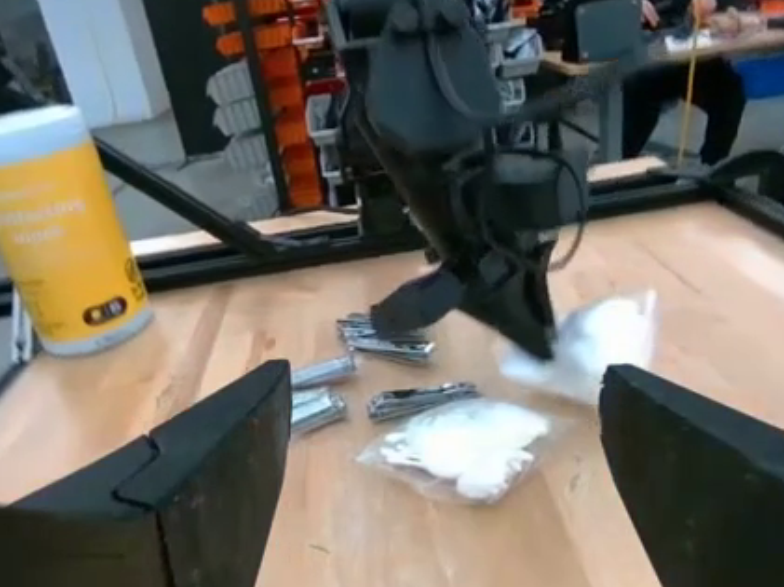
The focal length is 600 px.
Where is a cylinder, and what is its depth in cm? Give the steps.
Location: (27, 153)
Endpoints: (9, 115), (113, 344)
Span in the image = √((113 − 9)² + (344 − 115)²) = 252 px
Physical span ≈ 21.7 cm
Depth = focal length × physical span ÷ span in the image = 600 × 21.7 ÷ 252 = 51.7 cm
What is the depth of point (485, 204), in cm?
34.7
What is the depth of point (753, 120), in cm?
337.3
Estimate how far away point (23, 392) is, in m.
0.519
